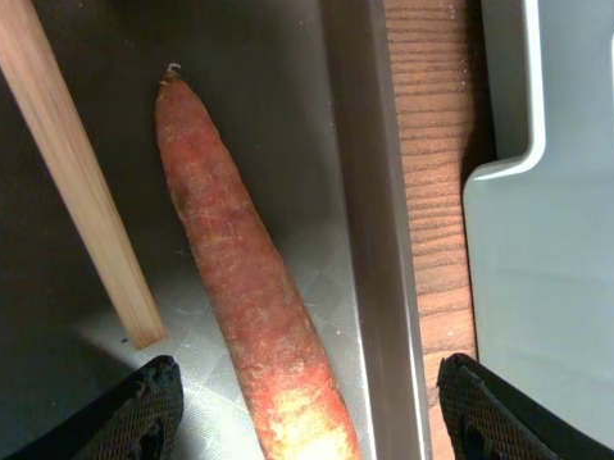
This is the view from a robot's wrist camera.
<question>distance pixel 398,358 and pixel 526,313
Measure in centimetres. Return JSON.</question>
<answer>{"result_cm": 4.9}</answer>
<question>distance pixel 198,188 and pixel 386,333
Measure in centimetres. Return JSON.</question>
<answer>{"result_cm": 8.0}</answer>
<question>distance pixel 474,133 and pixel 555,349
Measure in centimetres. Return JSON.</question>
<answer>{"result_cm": 8.3}</answer>
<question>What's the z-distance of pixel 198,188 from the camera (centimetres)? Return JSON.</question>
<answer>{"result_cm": 10.6}</answer>
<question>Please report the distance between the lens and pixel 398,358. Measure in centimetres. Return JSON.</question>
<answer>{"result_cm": 14.1}</answer>
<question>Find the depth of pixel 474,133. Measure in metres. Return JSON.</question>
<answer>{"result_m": 0.163}</answer>
